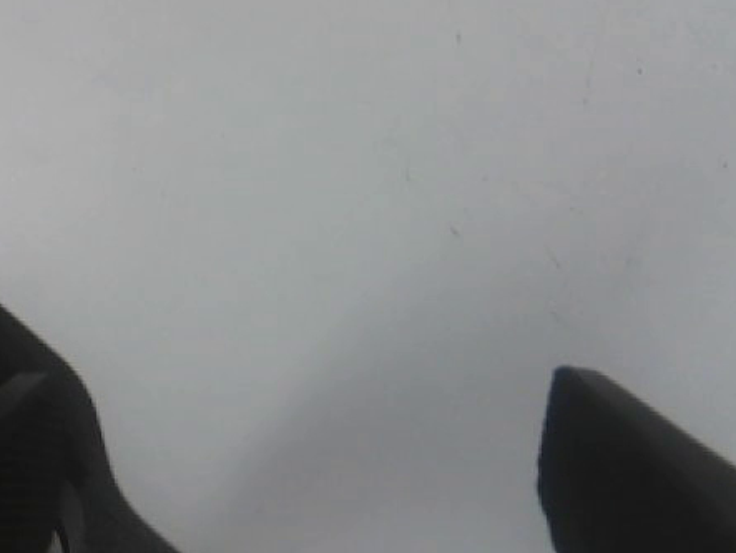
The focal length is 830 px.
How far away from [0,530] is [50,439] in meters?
0.017

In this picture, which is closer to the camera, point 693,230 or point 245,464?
point 245,464

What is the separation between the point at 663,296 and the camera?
14.00 inches

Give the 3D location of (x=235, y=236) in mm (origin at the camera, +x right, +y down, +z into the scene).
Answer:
(-53, -16, 325)

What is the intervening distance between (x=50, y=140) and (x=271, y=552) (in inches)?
7.07

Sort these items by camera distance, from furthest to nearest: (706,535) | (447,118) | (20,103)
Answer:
1. (447,118)
2. (20,103)
3. (706,535)

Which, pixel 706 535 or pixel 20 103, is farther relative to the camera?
pixel 20 103

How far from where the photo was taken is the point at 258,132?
1.073ft

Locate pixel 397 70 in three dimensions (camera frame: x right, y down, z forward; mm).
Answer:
(12, -85, 339)

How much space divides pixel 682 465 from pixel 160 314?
252 millimetres

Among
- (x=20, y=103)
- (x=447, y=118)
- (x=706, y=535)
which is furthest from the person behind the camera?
(x=447, y=118)

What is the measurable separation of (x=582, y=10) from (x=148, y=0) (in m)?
0.182

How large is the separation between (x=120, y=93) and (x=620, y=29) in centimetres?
21.1

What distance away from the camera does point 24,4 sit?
0.313m

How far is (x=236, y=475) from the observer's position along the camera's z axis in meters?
0.322

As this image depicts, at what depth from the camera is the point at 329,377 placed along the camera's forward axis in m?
0.329

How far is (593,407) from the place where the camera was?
0.108 metres

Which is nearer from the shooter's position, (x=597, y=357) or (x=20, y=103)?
(x=20, y=103)

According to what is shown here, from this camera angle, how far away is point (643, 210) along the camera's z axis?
356mm

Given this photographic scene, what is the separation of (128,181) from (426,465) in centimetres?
16.1

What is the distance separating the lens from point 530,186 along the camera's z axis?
13.69 inches

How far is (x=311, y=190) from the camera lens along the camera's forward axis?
0.331 m

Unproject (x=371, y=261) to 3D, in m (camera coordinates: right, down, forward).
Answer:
(0.001, -0.006, 0.334)
